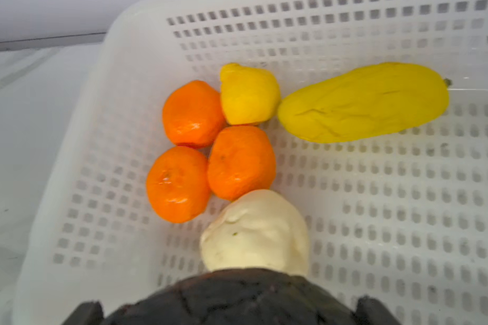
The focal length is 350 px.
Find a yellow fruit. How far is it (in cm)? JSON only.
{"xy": [380, 98], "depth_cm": 25.2}
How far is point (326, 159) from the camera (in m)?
0.298
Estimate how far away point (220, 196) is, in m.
0.294
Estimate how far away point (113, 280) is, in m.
0.293
